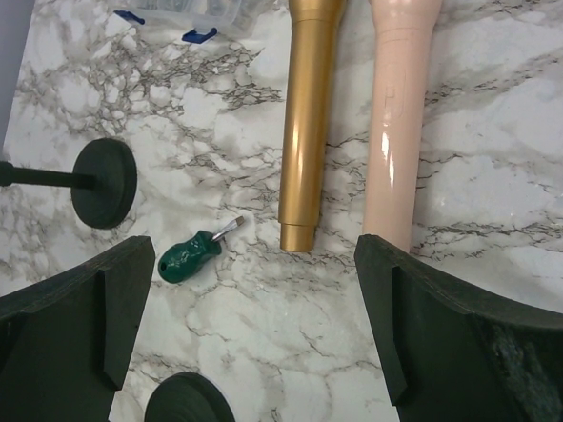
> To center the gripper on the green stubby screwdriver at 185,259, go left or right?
left
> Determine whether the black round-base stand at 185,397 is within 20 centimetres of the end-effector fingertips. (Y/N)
N
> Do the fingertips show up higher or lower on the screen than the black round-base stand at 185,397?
higher
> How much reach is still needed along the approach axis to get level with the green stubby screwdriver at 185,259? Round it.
roughly 9 centimetres
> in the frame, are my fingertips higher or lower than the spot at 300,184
lower
